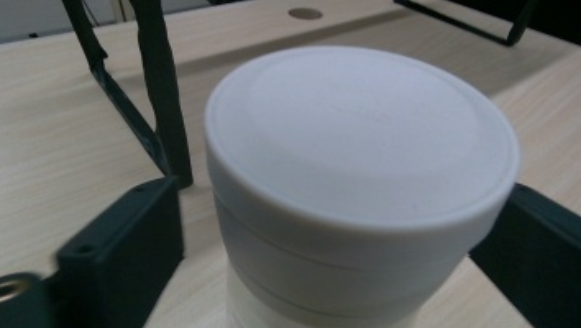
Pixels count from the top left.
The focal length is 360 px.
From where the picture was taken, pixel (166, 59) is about 18.5 centimeters away.
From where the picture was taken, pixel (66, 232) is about 19.5 centimeters away.
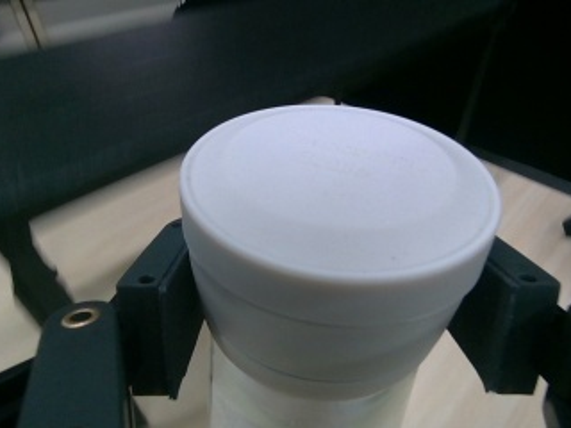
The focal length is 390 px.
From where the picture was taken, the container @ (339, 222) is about 6.2 centimeters away.
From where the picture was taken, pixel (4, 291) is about 38.4 centimeters away.
